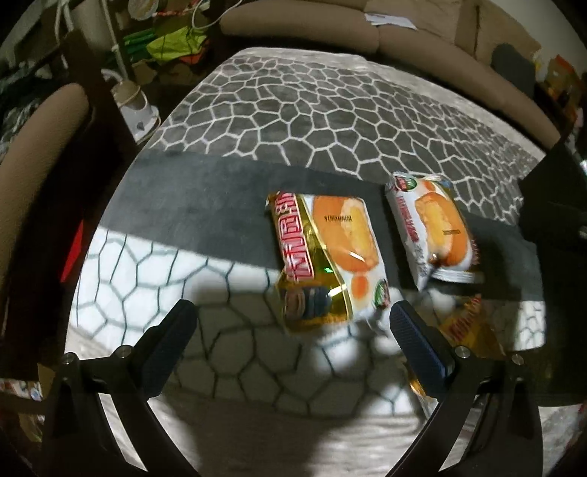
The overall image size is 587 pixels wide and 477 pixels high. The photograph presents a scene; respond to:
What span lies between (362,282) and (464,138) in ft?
1.001

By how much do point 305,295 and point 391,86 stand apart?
343 millimetres

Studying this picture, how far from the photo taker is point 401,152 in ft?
0.711

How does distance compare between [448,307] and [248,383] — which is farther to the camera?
[448,307]

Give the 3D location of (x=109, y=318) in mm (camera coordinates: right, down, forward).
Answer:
(-141, 62, 129)

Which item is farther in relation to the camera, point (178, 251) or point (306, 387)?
point (178, 251)

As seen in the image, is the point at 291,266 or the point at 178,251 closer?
the point at 291,266

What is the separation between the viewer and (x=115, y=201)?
170mm

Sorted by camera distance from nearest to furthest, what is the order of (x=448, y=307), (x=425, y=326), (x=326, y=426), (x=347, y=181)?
(x=425, y=326)
(x=326, y=426)
(x=448, y=307)
(x=347, y=181)

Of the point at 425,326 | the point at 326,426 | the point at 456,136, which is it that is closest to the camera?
the point at 425,326

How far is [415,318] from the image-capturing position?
8.9 cm

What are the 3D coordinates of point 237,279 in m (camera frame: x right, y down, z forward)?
(-0.038, 0.028, 0.152)

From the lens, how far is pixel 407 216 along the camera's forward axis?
153 mm

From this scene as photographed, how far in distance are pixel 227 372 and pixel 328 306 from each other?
78 millimetres

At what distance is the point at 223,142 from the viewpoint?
0.669ft

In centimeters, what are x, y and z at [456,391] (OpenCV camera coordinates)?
(5.1, 4.8, 4.7)

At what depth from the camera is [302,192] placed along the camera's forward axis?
0.184 metres

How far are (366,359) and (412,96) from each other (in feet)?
1.189

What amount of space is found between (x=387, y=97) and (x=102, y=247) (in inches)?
14.91

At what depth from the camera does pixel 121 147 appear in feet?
1.880

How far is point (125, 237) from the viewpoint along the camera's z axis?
15.7 centimetres

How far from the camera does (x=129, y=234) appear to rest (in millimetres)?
159

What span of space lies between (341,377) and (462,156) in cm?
28.9
